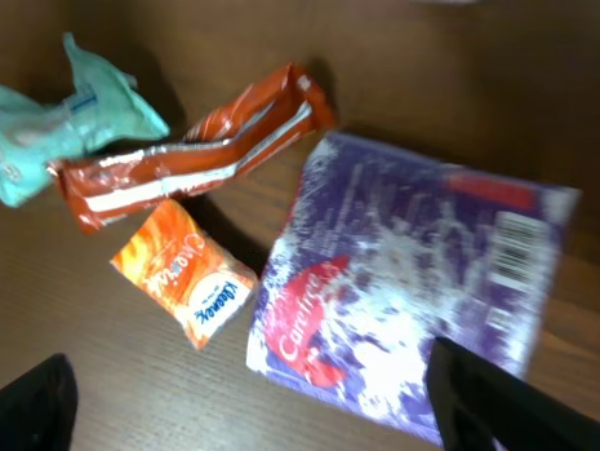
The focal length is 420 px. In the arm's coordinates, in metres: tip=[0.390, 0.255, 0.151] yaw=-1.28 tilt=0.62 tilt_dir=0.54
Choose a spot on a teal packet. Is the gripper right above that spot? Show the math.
Teal packet: at (27, 133)
Where the gripper would land: (277, 344)
Error right in the image ≈ -0.148 m
Error up in the image ≈ 0.116 m
Image right, in the arm's axes = (cos(yaw), sin(yaw)) = (cos(-1.28), sin(-1.28)) = (0.287, -0.958)
Image up, in the arm's axes = (-sin(yaw), cos(yaw)) = (0.958, 0.287)
Move = error right * image right + error up * image up = -0.148 * (0.287, -0.958) + 0.116 * (0.958, 0.287) = (0.069, 0.175) m
New position = tip + move = (0.390, 0.255) + (0.069, 0.175) = (0.459, 0.430) m
Distance to move = sqrt(0.069^2 + 0.175^2) = 0.188 m
Lined up (within 0.02 m)? 0.188 >= 0.02, so no
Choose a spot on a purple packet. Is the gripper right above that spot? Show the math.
Purple packet: at (414, 256)
Where the gripper would land: (277, 344)
Error right in the image ≈ 0.061 m
Error up in the image ≈ 0.040 m
Image right, in the arm's axes = (cos(yaw), sin(yaw)) = (cos(-1.28), sin(-1.28)) = (0.287, -0.958)
Image up, in the arm's axes = (-sin(yaw), cos(yaw)) = (0.958, 0.287)
Move = error right * image right + error up * image up = 0.061 * (0.287, -0.958) + 0.040 * (0.958, 0.287) = (0.056, -0.047) m
New position = tip + move = (0.390, 0.255) + (0.056, -0.047) = (0.446, 0.208) m
Distance to move = sqrt(0.056^2 + (-0.047)^2) = 0.073 m
Lined up (within 0.02 m)? 0.073 >= 0.02, so no
